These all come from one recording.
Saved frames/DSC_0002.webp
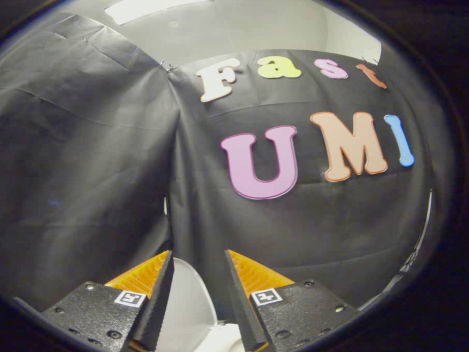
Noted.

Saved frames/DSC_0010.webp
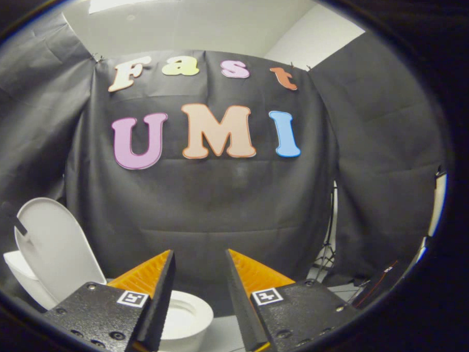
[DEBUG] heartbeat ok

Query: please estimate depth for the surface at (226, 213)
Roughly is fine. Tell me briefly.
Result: I'd say 68 centimetres.
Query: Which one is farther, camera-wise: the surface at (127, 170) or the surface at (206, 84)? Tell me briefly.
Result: The surface at (206, 84) is farther.
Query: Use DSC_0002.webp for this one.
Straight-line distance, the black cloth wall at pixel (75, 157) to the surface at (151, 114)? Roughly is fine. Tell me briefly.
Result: I'd say 42 centimetres.
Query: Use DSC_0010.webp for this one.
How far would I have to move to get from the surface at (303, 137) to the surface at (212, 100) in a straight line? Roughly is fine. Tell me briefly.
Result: approx 55 centimetres
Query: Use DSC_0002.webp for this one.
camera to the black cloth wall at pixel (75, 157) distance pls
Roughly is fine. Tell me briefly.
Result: 29 centimetres or so.
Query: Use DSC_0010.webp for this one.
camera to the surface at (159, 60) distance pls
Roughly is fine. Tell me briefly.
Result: It's about 78 centimetres away.
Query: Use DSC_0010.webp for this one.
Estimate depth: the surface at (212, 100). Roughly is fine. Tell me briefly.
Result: Approximately 79 centimetres.
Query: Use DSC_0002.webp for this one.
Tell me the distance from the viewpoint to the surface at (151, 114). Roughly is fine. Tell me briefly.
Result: Roughly 62 centimetres from the viewpoint.
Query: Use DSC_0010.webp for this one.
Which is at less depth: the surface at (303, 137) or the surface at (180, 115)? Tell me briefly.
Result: The surface at (180, 115) is closest.
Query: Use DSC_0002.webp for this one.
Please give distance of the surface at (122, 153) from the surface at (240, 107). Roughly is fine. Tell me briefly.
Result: I get 53 centimetres.
